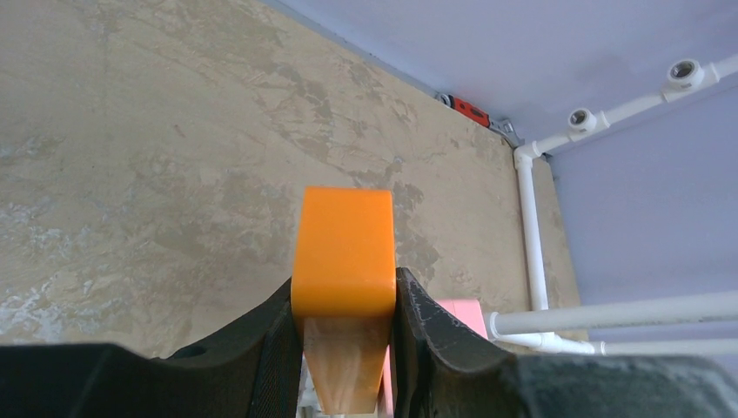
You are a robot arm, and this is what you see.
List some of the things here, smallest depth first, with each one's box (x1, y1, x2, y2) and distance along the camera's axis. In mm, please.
- white pvc pipe: [490, 291, 738, 334], 373 mm
- white pvc pipe: [605, 94, 666, 124], 605 mm
- white pvc pipe: [532, 135, 571, 158], 716 mm
- white pvc pipe: [516, 158, 548, 311], 735 mm

